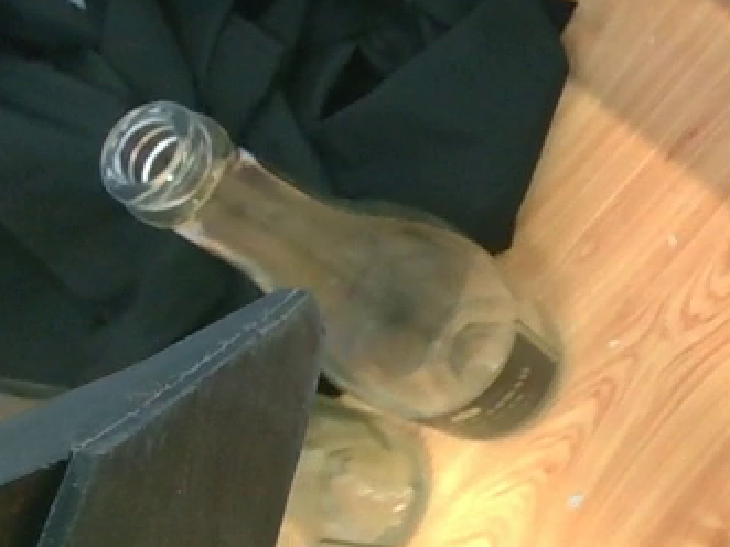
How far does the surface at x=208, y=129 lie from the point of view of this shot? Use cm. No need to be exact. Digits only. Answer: 27
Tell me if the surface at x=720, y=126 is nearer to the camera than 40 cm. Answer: no
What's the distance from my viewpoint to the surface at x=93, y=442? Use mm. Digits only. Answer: 96
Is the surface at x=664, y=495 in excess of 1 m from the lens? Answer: no
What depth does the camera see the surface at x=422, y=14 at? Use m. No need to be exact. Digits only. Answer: 0.53
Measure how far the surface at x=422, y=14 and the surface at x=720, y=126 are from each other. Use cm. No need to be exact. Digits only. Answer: 18
